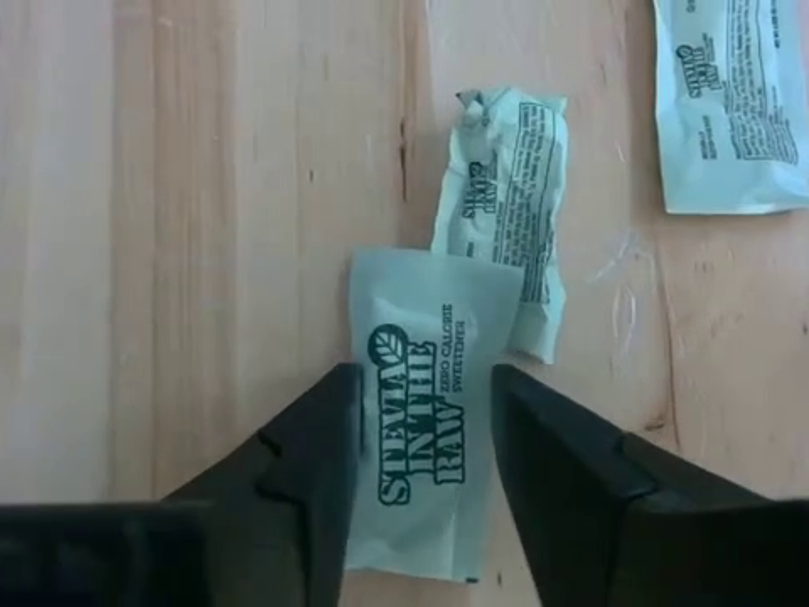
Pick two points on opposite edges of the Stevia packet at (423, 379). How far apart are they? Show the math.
True size ≈ 6.0 cm
Opposite edges: (400, 573), (438, 255)
Size in the image = √((438 − 400)² + (573 − 255)²) = 320 px
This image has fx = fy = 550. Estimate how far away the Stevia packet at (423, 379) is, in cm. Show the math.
Distance = focal length × true size / size in the image = 550 × 6.0 / 320 = 10.3 cm
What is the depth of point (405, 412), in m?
0.103
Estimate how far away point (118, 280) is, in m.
0.110
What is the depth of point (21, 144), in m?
0.114
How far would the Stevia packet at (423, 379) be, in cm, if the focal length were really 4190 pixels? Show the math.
Distance = focal length × true size / size in the image = 4190 × 6.0 / 320 = 78.6 cm
